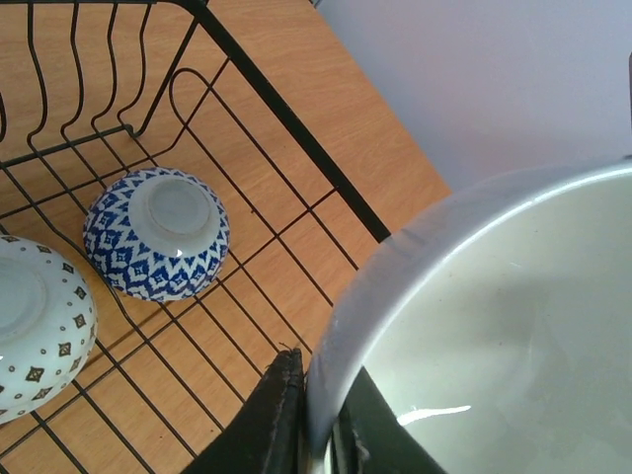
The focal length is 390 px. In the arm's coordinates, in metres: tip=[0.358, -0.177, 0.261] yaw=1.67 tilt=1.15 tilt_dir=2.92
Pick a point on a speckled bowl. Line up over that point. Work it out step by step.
Speckled bowl: at (46, 306)
Where the gripper would land: (108, 447)
Gap right in the picture ≈ -0.066 m
Gap up in the picture ≈ 0.062 m
Picture right, in the arm's axes = (cos(yaw), sin(yaw)) = (cos(1.67), sin(1.67)) = (-0.099, 0.995)
Picture up, in the arm's axes = (-sin(yaw), cos(yaw)) = (-0.995, -0.099)
Move = gap right × picture right + gap up × picture up = -0.066 × (-0.099, 0.995) + 0.062 × (-0.995, -0.099) = (-0.055, -0.072) m
Goal = tip + move = (0.358, -0.177) + (-0.055, -0.072) = (0.303, -0.249) m
Length of the move = √((-0.055)² + (-0.072)²) = 0.091 m
Lined up before moving (within 0.02 m)? 0.091 ≥ 0.02, so no
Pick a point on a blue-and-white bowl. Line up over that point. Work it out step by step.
Blue-and-white bowl: at (156, 234)
Where the gripper would land: (108, 447)
Gap right in the picture ≈ -0.019 m, ignoring height (the point only appears right of the landing spot because of the viewpoint)
Gap up in the picture ≈ 0.130 m
Picture right, in the arm's axes = (cos(yaw), sin(yaw)) = (cos(1.67), sin(1.67)) = (-0.099, 0.995)
Picture up, in the arm's axes = (-sin(yaw), cos(yaw)) = (-0.995, -0.099)
Move = gap right × picture right + gap up × picture up = -0.019 × (-0.099, 0.995) + 0.130 × (-0.995, -0.099) = (-0.127, -0.032) m
Goal = tip + move = (0.358, -0.177) + (-0.127, -0.032) = (0.231, -0.209) m
Length of the move = √((-0.127)² + (-0.032)²) = 0.131 m
Lined up before moving (within 0.02 m)? 0.131 ≥ 0.02, so no
